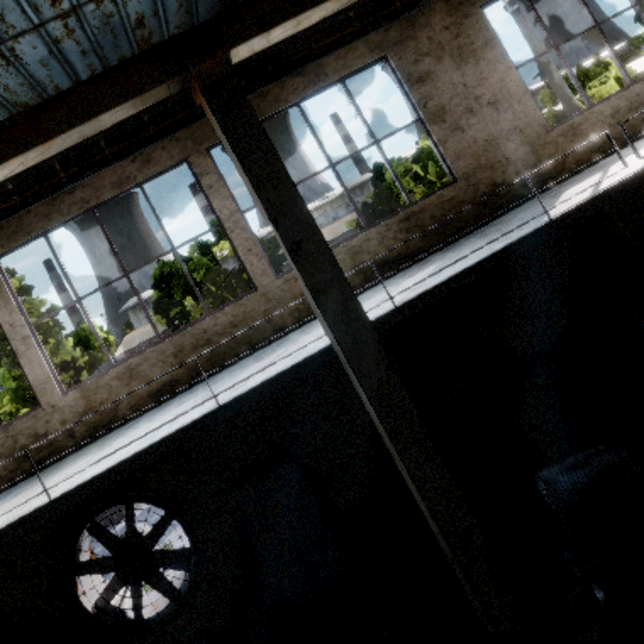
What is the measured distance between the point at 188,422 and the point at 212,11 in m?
6.63

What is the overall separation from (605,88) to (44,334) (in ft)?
98.4

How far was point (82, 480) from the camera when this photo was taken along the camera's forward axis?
6.69 m

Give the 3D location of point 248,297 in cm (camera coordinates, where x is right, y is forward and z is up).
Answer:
(-131, 930, 44)

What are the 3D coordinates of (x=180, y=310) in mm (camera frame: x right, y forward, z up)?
(-7006, 25976, 562)

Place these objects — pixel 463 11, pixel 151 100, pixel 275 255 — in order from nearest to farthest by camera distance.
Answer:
pixel 151 100 → pixel 463 11 → pixel 275 255

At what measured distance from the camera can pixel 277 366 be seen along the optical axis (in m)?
7.35

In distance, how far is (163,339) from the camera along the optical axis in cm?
913

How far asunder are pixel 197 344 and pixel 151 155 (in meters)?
3.38

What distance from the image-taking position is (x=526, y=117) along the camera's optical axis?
10064mm

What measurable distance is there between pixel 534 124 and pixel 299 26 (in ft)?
17.9

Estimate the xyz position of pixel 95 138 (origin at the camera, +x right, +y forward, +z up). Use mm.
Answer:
(-3892, 8508, 3136)

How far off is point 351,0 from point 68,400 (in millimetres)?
7503

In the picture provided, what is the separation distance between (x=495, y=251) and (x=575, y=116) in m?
4.73

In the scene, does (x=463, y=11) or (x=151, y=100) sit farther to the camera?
(x=463, y=11)

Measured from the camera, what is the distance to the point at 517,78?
32.8ft

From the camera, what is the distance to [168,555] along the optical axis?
30.7 ft

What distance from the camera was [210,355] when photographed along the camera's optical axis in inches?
364

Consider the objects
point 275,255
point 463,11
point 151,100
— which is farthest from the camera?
point 275,255

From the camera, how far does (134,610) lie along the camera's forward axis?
9.32 metres

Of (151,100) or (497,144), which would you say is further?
(497,144)

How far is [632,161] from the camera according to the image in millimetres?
8653
